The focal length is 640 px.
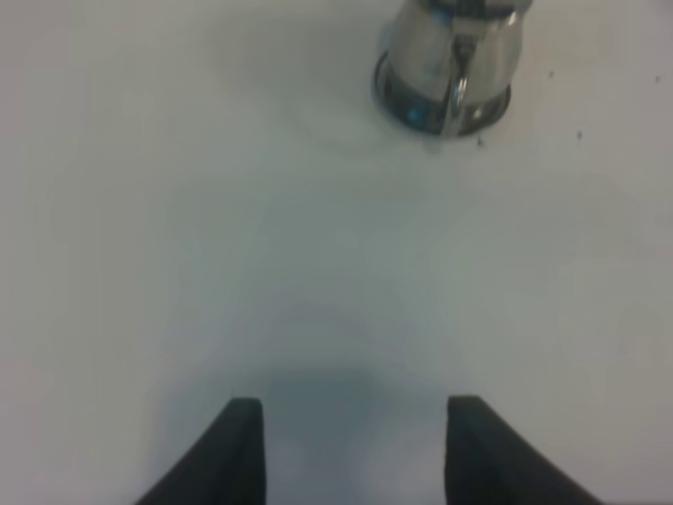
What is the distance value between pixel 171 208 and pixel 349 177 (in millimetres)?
111

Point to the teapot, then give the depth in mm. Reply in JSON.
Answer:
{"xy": [450, 59], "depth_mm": 367}

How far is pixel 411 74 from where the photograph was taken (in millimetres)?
393

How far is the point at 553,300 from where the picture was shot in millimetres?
372

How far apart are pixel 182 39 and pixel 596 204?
0.30 meters

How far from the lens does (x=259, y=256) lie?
0.38m

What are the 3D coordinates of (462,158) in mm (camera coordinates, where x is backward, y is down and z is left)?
(-414, -58, -82)

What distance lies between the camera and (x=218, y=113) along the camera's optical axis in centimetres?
42.3

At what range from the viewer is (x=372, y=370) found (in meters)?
0.35

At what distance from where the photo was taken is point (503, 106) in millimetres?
429

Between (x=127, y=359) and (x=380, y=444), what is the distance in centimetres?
14.2

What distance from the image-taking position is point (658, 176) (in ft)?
1.35

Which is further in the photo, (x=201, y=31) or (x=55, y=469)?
(x=201, y=31)

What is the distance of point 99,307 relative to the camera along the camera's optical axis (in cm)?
36.0

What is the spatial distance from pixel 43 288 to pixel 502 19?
0.30 m

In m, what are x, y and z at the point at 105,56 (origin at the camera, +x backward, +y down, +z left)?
(-0.442, -0.132, 0.157)
